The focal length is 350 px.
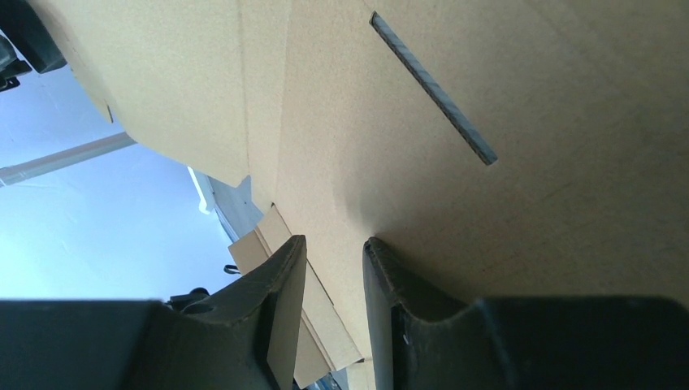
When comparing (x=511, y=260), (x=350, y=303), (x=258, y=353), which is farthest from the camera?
(x=350, y=303)

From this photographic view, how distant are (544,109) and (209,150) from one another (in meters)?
0.246

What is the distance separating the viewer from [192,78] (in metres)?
0.208

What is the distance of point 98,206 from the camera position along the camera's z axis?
2.107ft

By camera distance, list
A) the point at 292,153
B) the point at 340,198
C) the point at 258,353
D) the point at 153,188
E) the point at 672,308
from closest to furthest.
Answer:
the point at 672,308 → the point at 258,353 → the point at 340,198 → the point at 292,153 → the point at 153,188

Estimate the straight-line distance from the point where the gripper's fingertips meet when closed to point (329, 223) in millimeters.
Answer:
31

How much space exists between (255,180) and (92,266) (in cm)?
60.2

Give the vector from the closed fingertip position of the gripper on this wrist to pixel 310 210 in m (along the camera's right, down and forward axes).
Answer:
(-0.013, -0.012, 0.048)

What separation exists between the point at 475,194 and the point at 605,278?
0.030 m

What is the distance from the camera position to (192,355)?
44 mm

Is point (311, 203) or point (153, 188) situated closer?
point (311, 203)

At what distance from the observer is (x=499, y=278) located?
90 mm

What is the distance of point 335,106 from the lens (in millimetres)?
125

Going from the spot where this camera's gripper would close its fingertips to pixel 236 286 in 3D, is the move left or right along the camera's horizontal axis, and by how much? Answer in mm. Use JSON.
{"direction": "left", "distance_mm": 24}

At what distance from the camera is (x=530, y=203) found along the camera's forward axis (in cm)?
7.2

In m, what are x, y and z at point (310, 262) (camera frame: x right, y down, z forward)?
(-0.020, 0.044, 0.245)

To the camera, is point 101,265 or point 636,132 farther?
point 101,265

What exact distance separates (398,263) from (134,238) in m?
0.739

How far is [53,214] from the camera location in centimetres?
60.7

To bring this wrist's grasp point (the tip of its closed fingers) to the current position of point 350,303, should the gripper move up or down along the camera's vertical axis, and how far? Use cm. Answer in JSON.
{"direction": "down", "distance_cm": 4.3}

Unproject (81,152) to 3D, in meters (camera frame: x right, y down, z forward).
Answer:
(-0.390, -0.071, 0.525)

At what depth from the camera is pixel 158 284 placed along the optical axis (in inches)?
30.52

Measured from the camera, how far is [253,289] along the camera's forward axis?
0.284 ft

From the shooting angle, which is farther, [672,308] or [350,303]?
[350,303]

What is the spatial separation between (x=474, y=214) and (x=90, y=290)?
830 millimetres

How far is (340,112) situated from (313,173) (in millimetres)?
52

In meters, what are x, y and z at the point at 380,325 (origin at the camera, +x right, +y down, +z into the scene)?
(0.010, 0.032, 0.090)
